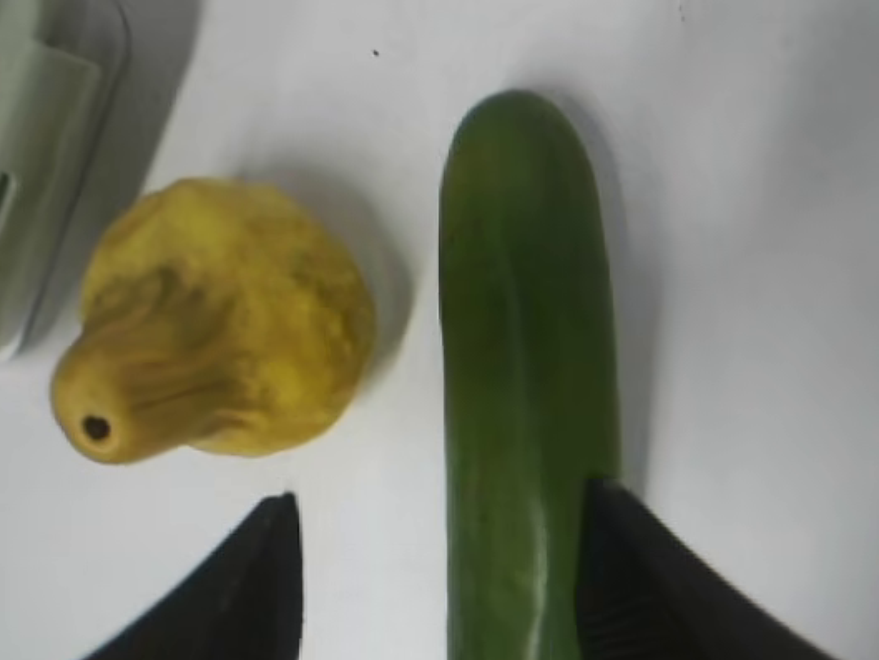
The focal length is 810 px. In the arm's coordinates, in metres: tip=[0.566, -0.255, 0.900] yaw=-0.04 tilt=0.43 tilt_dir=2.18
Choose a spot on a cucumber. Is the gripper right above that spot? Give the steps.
Cucumber: at (525, 433)
Where the gripper would land: (511, 457)
Offset right in the picture ~ 0.004 m
Offset up in the picture ~ 0.006 m
Picture right, in the arm's axes = (cos(yaw), sin(yaw)) = (cos(-0.04), sin(-0.04)) = (0.999, -0.040)
Picture up, in the arm's axes = (-sin(yaw), cos(yaw)) = (0.040, 0.999)
Move = offset right * picture right + offset up * picture up = 0.004 * (0.999, -0.040) + 0.006 * (0.040, 0.999) = (0.004, 0.006) m
Goal = tip + move = (0.566, -0.255) + (0.004, 0.006) = (0.570, -0.249) m
Length of the move = sqrt(0.004**2 + 0.006**2) = 0.007 m
Lined up (within 0.02 m)? 0.007 < 0.02, so yes
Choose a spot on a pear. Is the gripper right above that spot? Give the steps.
Pear: at (220, 323)
Where the gripper would land: (511, 457)
Offset right in the picture ~ -0.060 m
Offset up in the picture ~ 0.031 m
Picture right, in the arm's axes = (cos(yaw), sin(yaw)) = (cos(-0.04), sin(-0.04)) = (0.999, -0.040)
Picture up, in the arm's axes = (-sin(yaw), cos(yaw)) = (0.040, 0.999)
Move = offset right * picture right + offset up * picture up = -0.060 * (0.999, -0.040) + 0.031 * (0.040, 0.999) = (-0.059, 0.033) m
Goal = tip + move = (0.566, -0.255) + (-0.059, 0.033) = (0.507, -0.222) m
Length of the move = sqrt((-0.059)**2 + 0.033**2) = 0.068 m
Lined up (within 0.02 m)? 0.068 >= 0.02, so no
